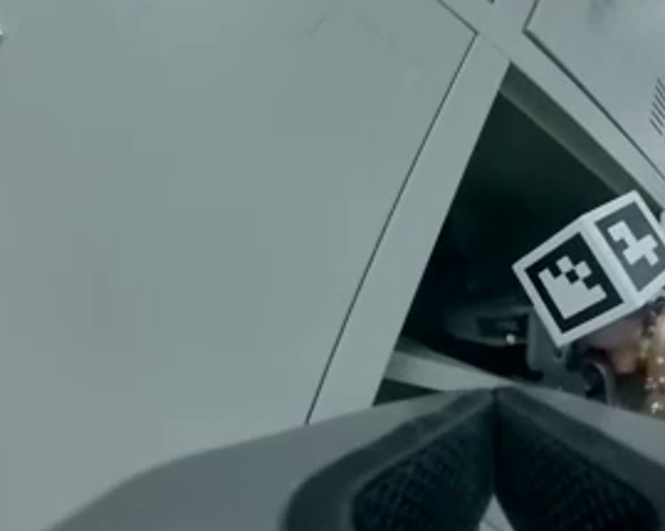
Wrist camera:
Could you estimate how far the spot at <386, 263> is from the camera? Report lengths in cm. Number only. 19.6
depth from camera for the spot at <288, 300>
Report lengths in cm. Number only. 18.5
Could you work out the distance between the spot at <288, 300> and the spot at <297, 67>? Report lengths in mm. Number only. 110
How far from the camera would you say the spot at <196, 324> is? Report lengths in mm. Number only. 176
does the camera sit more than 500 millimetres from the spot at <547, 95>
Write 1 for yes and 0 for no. 0
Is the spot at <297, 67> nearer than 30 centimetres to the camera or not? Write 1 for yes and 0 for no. 1
